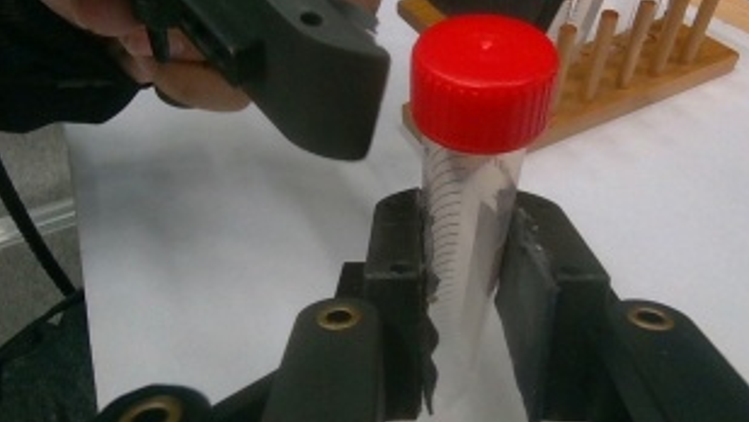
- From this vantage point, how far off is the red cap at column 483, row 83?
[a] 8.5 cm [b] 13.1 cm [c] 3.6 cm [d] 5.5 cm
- [d]
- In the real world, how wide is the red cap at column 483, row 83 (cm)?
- 1.6 cm
